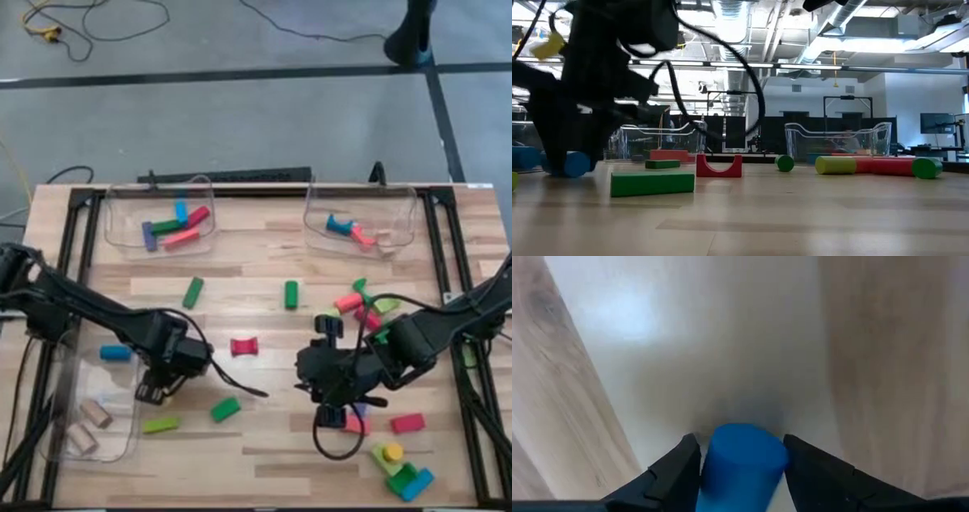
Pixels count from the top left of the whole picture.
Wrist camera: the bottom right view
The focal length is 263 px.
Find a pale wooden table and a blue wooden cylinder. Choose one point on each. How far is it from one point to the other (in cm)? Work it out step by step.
Pale wooden table: at (601, 352), depth ≈ 9.4 cm
Blue wooden cylinder: at (738, 474), depth ≈ 8.6 cm
Difference across the image ≈ 6.4 cm
Depth difference = 9.4 - 8.6 = 0.8 cm
Total distance = √(difference across the image² + depth difference²) = √(6.4² + 0.8²) = 6.4 cm
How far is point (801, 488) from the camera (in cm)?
8.7
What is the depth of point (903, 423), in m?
0.116
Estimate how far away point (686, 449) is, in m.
0.090
